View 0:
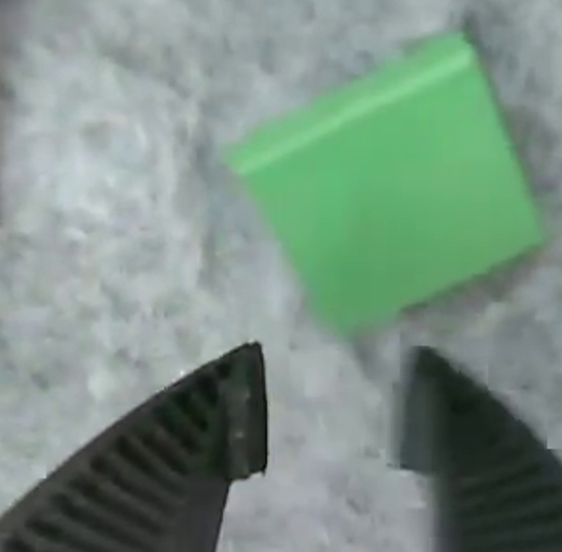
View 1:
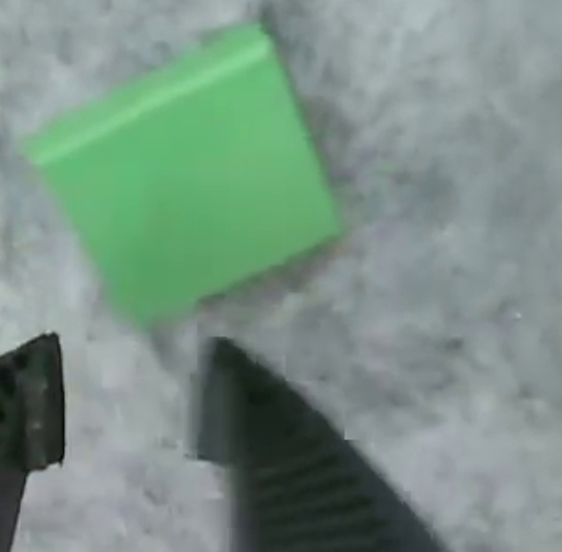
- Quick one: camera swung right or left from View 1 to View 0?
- left
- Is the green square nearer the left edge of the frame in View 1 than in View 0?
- yes
